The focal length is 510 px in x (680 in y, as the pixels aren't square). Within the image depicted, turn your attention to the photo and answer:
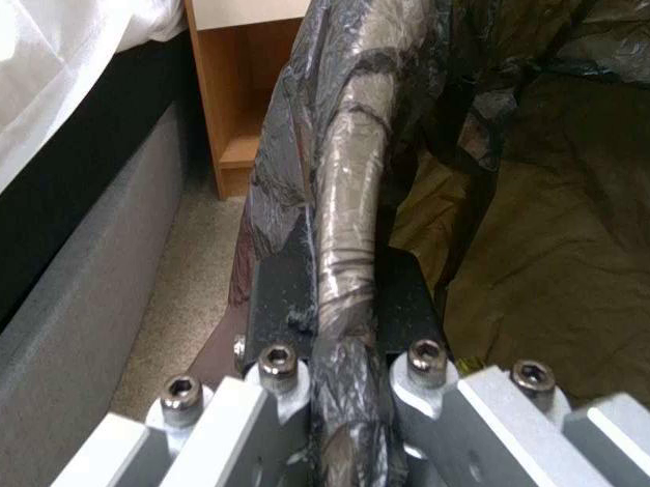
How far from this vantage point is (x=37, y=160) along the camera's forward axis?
0.551 meters

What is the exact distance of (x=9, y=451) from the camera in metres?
0.503

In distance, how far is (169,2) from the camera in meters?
0.836

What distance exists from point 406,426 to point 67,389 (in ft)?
1.981

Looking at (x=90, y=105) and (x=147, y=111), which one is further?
(x=147, y=111)

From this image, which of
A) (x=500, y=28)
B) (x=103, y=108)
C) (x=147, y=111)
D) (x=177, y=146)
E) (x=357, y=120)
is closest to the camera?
(x=357, y=120)

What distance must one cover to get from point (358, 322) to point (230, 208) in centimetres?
94.0

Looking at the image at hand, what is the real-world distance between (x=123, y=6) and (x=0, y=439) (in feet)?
1.244

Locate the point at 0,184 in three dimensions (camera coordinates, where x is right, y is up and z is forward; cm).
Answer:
(-31.2, 4.2, 45.7)

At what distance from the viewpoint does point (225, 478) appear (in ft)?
0.252

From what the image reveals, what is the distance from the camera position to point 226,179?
3.377 ft

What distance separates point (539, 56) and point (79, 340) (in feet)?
1.963

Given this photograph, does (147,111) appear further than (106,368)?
Yes

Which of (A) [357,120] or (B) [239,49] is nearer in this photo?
(A) [357,120]

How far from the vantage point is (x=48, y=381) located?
1.827 feet

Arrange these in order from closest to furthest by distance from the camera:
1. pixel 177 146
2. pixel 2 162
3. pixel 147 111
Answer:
pixel 2 162 → pixel 147 111 → pixel 177 146

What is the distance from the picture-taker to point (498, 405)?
0.085 m

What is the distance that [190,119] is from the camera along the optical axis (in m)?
1.072

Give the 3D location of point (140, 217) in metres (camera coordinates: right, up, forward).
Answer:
(-0.302, 0.032, 0.801)

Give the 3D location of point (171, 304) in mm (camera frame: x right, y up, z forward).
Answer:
(-260, -77, 840)

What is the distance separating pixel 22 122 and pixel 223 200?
57.3cm

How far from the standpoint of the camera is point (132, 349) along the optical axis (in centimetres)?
77.3

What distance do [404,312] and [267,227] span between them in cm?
6.2
